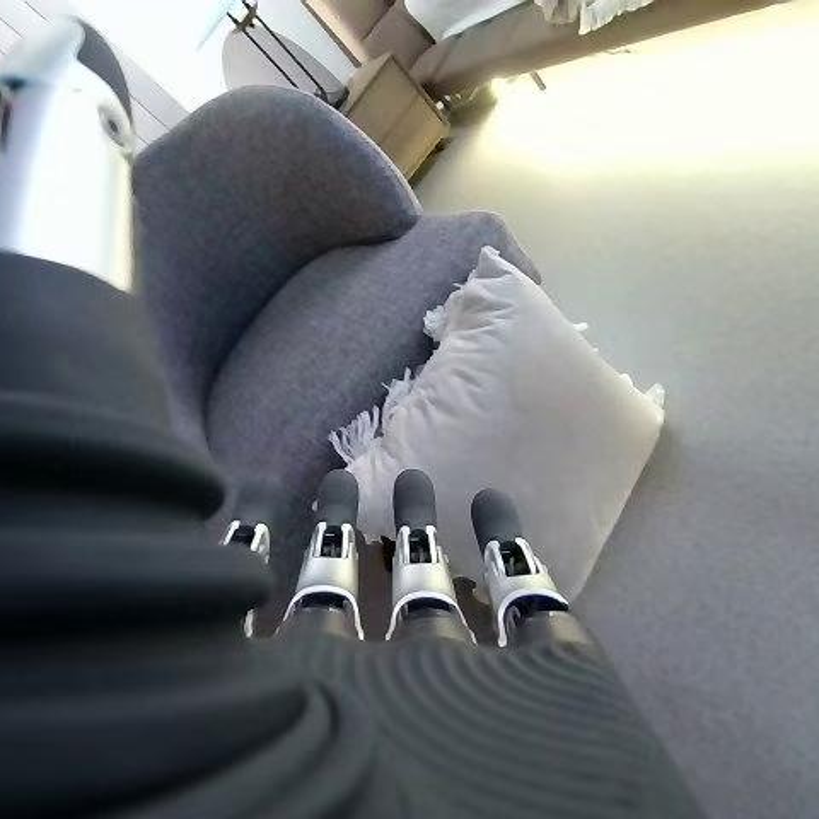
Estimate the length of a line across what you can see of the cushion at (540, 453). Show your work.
Actual size ≈ 31.2 cm
Opposite edges: (413, 382), (624, 500)
Size in pixels = √((624 − 413)² + (500 − 382)²) = 242 px
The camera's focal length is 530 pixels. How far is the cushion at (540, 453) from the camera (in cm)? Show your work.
Depth = focal length × actual size / size in pixels = 530 × 31.2 / 242 = 68.3 cm
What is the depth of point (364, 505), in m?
0.64
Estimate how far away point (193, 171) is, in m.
1.12
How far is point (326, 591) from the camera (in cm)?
12.0
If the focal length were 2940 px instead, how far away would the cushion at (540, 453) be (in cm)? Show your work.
Depth = focal length × actual size / size in pixels = 2940 × 31.2 / 242 = 379.0 cm
